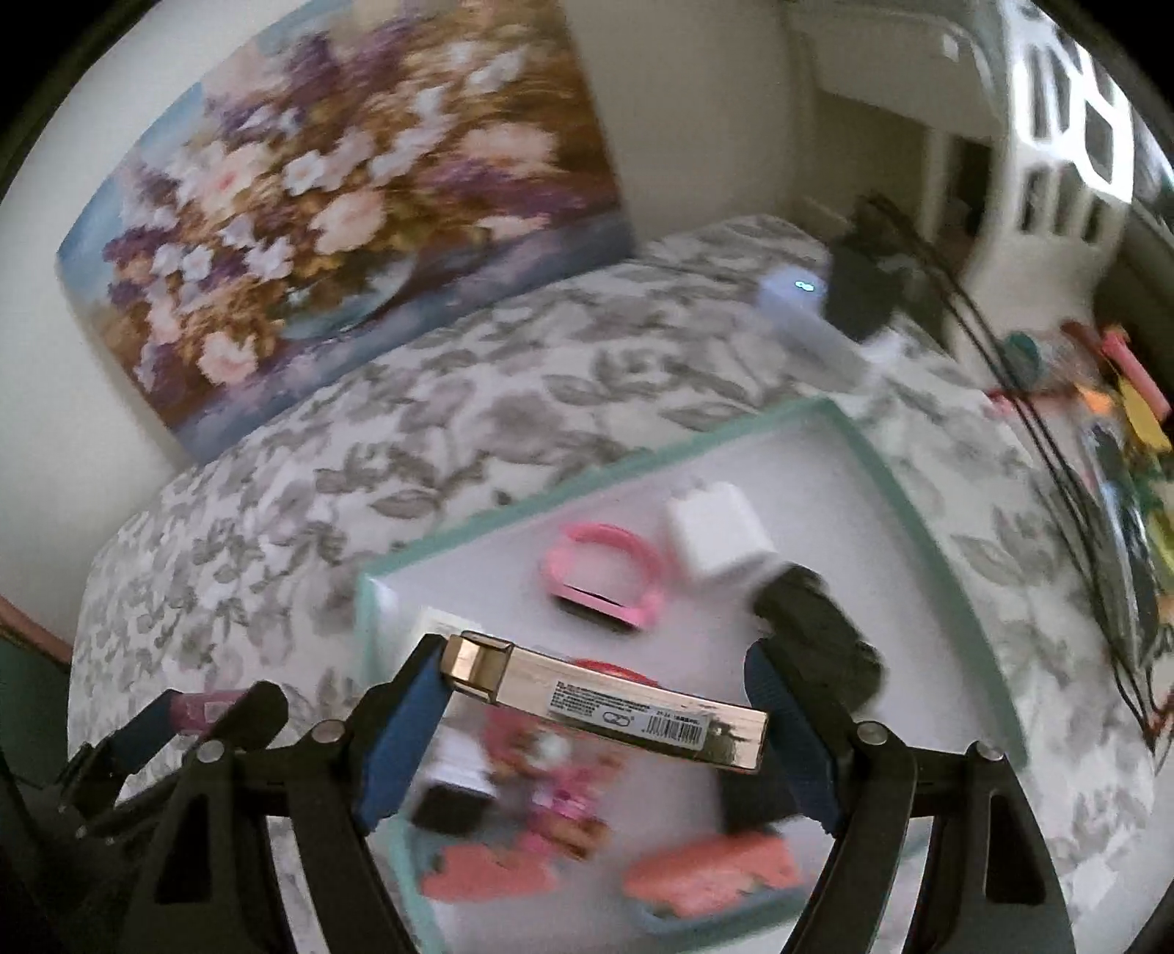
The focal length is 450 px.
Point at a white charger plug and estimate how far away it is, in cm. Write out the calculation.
Pixel: (720, 531)
Endpoints: (674, 549), (755, 513)
Span in the image = sqrt((755 - 674)^2 + (549 - 513)^2) = 89 px
Actual span ≈ 4.3 cm
Depth = focal length * actual span / span in the image = 450 * 4.3 / 89 = 21.7 cm
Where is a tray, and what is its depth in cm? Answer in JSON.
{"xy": [862, 526], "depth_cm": 21.6}
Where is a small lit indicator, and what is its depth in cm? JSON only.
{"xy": [807, 288], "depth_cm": 28.4}
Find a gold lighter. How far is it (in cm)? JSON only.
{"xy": [608, 700], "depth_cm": 9.7}
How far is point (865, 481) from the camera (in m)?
0.22
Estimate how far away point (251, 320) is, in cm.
32.9
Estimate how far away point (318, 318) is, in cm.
35.8
